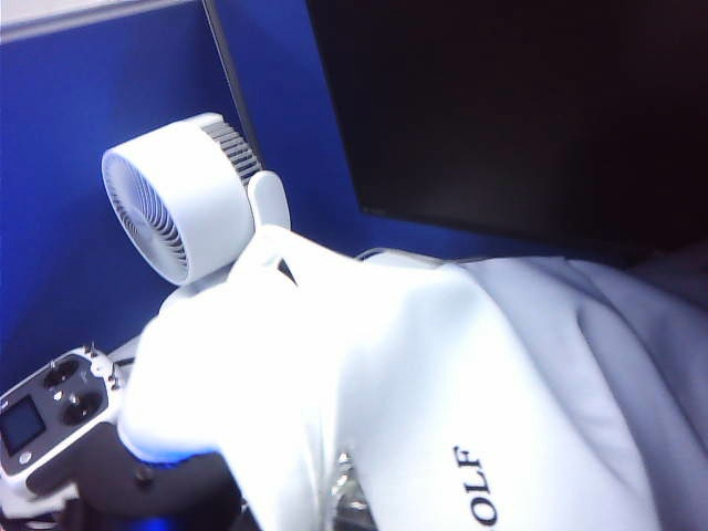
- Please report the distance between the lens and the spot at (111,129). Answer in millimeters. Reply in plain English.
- The spot at (111,129) lies at roughly 800 millimeters from the camera.
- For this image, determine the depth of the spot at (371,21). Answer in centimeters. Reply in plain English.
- The estimated depth of the spot at (371,21) from the camera is 43.7 centimeters.
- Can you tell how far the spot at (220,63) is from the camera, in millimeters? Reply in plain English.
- From the viewpoint of this photo, the spot at (220,63) is 964 millimeters away.
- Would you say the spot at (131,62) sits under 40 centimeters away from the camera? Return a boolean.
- False
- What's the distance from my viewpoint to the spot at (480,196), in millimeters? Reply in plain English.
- Relative to the camera, the spot at (480,196) sits at a depth of 465 millimeters.
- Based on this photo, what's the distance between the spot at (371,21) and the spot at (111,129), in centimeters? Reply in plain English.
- Measured in 3D, the distance from the spot at (371,21) to the spot at (111,129) is 54.3 centimeters.
